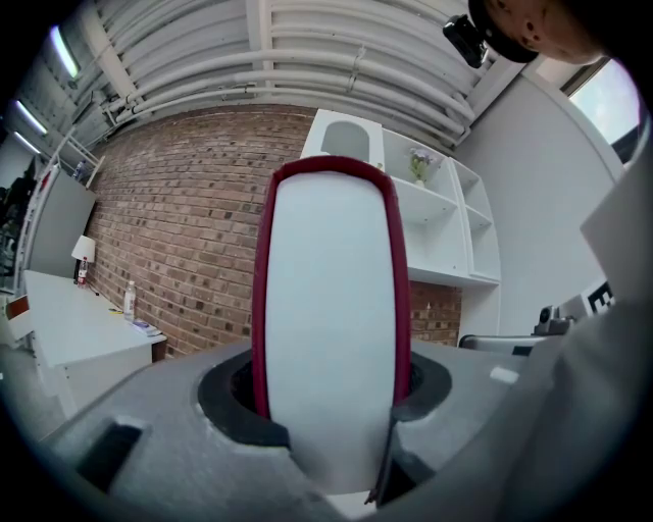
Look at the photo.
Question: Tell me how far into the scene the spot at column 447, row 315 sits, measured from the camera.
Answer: Looking through the camera, the spot at column 447, row 315 is about 75.4 centimeters away.

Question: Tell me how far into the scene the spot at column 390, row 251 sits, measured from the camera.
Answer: Looking through the camera, the spot at column 390, row 251 is about 6.4 centimeters away.

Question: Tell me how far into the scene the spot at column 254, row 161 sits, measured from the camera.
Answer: Looking through the camera, the spot at column 254, row 161 is about 78.4 centimeters away.

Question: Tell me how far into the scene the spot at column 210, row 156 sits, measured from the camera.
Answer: Looking through the camera, the spot at column 210, row 156 is about 75.5 centimeters away.

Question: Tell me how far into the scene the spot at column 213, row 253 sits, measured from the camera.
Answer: Looking through the camera, the spot at column 213, row 253 is about 65.2 centimeters away.

